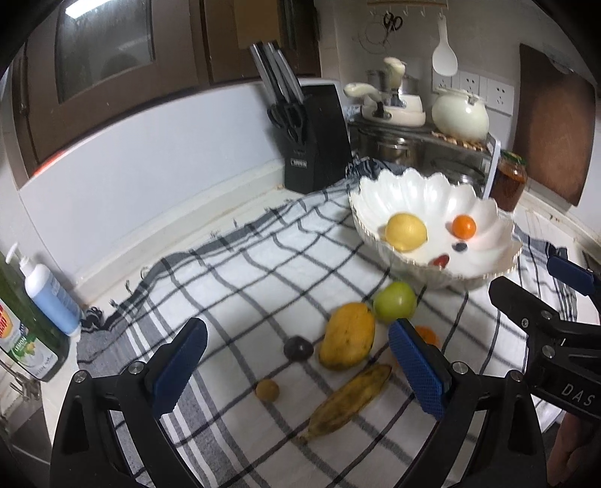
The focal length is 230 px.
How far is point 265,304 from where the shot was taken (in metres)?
0.279

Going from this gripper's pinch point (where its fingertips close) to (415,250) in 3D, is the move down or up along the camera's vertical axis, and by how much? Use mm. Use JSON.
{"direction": "up", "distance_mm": 41}

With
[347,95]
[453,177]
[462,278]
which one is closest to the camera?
[462,278]

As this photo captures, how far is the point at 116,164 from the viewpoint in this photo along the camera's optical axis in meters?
0.262

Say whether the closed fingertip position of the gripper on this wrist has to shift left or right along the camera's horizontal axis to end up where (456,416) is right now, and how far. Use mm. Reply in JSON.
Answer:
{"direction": "right", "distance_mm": 45}

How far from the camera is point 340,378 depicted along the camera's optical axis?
0.659ft

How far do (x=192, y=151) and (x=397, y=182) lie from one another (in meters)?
0.384

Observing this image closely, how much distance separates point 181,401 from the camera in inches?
7.29

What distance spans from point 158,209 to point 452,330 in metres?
0.488

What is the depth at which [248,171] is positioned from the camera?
467mm

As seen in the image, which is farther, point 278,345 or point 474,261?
point 474,261

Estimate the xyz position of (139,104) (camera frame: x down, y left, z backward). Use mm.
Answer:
(-254, 266, -258)

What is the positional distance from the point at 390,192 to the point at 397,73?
235 mm

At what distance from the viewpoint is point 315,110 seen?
36.3 cm

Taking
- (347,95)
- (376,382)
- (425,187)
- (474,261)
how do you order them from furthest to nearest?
(425,187) → (347,95) → (474,261) → (376,382)

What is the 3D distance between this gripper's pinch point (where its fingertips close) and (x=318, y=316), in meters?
0.136

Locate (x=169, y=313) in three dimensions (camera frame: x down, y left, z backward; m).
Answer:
(0.080, 0.174, -0.274)

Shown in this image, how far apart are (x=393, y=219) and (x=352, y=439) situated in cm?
27.3

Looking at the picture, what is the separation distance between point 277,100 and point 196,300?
0.379m

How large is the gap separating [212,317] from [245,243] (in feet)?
0.458

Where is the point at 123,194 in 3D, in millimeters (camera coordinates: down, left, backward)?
(-100, 290, -294)

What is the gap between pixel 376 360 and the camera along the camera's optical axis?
0.210m

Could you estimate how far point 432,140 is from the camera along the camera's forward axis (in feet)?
1.369

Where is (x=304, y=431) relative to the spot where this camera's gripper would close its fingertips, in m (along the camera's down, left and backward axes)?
(0.124, -0.006, -0.033)

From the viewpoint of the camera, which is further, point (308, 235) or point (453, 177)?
point (453, 177)

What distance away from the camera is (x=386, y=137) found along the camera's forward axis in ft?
1.594

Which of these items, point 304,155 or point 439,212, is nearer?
point 439,212
